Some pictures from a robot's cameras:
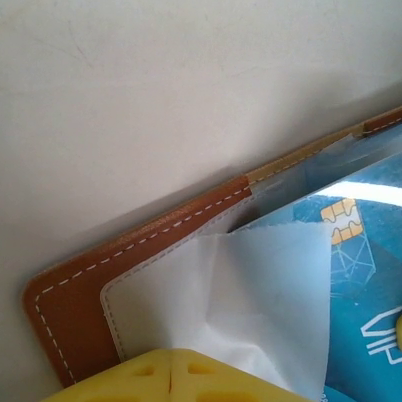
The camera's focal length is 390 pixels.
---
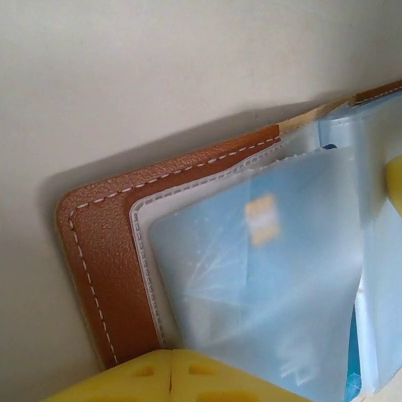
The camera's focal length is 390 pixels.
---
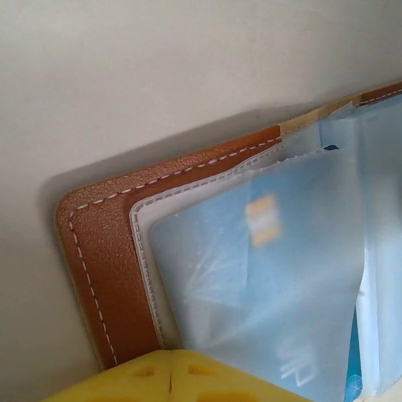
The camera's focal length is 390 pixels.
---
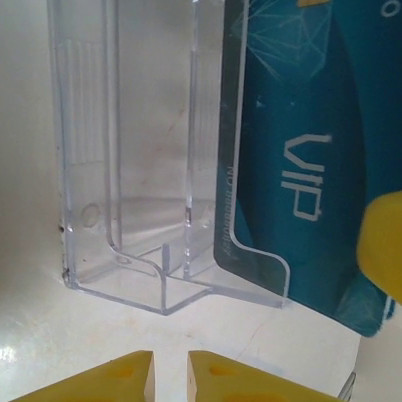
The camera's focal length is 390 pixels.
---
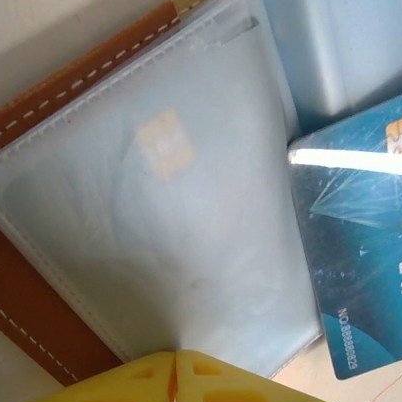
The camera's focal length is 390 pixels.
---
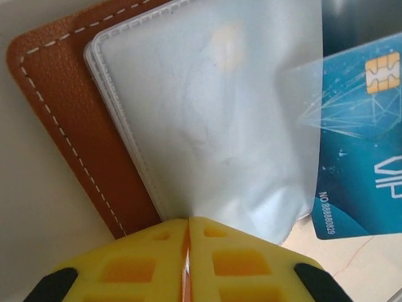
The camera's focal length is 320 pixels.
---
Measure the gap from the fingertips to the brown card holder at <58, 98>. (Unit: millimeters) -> 53 millimetres
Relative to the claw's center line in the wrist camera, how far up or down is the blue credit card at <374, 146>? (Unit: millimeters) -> up by 19 millimetres
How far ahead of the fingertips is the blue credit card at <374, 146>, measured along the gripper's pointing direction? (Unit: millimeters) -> 17 millimetres
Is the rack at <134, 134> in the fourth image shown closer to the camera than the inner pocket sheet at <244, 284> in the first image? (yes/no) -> no
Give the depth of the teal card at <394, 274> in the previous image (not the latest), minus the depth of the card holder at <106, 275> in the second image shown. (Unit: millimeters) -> 28 millimetres
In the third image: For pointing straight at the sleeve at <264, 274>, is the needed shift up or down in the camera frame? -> up
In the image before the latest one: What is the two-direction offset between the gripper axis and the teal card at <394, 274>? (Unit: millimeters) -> right by 61 millimetres, up by 13 millimetres
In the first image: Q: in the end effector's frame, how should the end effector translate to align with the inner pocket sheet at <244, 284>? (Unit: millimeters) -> right by 18 millimetres, up by 16 millimetres
